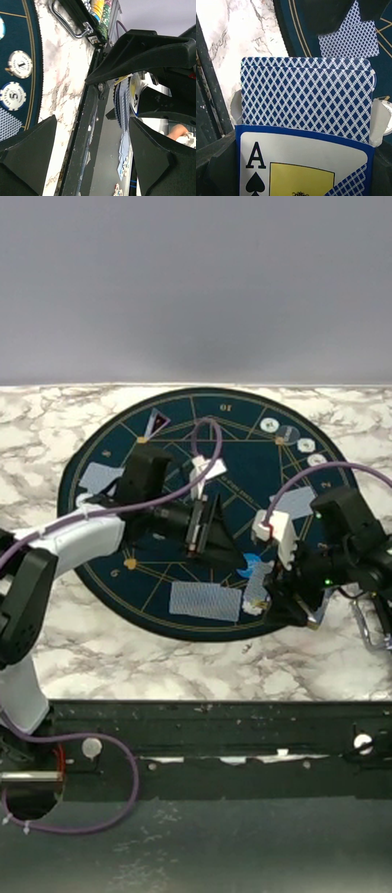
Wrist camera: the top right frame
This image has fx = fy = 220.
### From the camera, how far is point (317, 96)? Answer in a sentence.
From where the picture was taken, point (317, 96) is about 3.8 inches away.

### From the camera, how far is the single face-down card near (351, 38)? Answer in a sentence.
From where the picture was taken, the single face-down card near (351, 38) is about 9.4 inches away.

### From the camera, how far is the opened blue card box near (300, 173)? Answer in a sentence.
From where the picture was taken, the opened blue card box near (300, 173) is about 4.0 inches away.

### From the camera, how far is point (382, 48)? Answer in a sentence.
From where the picture was taken, point (382, 48) is about 9.2 inches away.

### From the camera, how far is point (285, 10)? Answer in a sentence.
From where the picture was taken, point (285, 10) is about 10.2 inches away.

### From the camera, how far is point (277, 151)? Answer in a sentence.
From where the picture was taken, point (277, 151) is about 4.1 inches away.

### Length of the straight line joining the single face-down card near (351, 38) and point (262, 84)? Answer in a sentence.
The distance of the single face-down card near (351, 38) from point (262, 84) is about 6.6 inches.

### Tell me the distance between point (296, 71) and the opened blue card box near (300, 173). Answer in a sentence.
The distance separating point (296, 71) and the opened blue card box near (300, 173) is roughly 1.9 inches.

